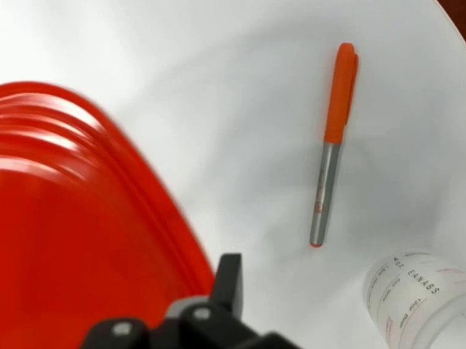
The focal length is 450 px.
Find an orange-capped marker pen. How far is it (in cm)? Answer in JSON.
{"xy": [345, 70], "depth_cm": 29.1}
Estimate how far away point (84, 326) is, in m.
0.297
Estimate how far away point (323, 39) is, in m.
0.291
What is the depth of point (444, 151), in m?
0.329
